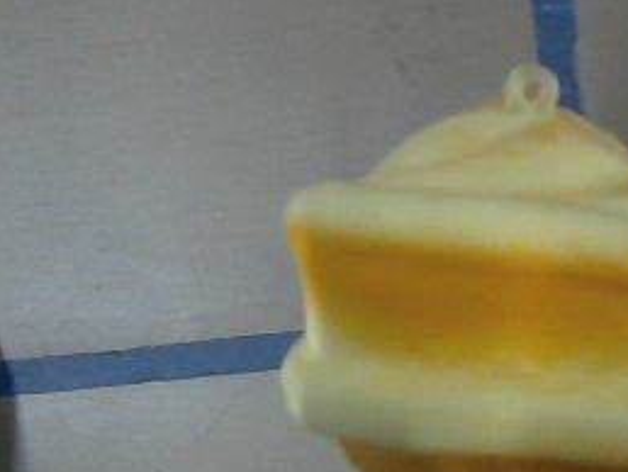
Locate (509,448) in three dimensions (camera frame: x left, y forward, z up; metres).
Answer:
(-0.021, 0.123, -0.023)

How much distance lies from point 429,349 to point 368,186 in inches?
0.81

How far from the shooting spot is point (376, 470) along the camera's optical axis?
12.9 cm

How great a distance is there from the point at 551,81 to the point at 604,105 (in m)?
0.017

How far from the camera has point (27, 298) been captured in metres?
0.294

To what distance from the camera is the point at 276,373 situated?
0.956 ft

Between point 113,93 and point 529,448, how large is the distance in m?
0.175

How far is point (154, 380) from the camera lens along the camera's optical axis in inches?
11.70

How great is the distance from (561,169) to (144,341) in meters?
0.178

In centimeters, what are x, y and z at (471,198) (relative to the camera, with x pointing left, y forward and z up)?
(-1.8, 12.6, 0.4)

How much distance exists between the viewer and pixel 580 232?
0.403 ft

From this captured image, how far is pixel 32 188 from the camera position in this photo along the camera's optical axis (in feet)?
0.929

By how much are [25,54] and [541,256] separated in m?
0.182

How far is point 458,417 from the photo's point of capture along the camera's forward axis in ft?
0.404

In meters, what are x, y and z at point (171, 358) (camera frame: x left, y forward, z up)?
(0.036, 0.294, -0.031)

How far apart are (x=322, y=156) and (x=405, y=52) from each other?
0.032 metres

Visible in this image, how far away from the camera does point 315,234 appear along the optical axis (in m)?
0.129

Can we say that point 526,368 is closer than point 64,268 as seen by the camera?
Yes

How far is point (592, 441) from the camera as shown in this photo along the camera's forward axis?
123 mm
